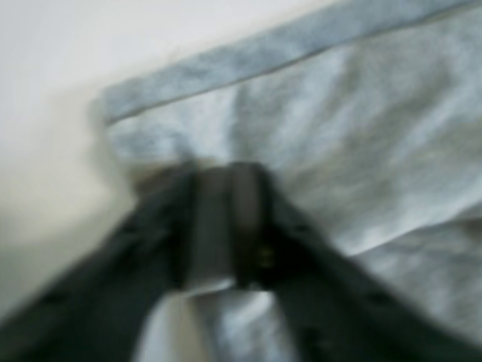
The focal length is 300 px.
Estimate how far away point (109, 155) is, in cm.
13.2
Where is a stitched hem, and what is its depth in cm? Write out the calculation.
Pixel: (276, 49)
Opposite edges: (288, 22), (300, 59)
Span in pixels = √((300 − 288)² + (59 − 22)²) = 39 px
True span ≈ 1.5 cm
Distance = focal length × true span / span in pixels = 300 × 1.5 / 39 = 11.5 cm
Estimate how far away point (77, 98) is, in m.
0.133
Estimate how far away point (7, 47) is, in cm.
13.9
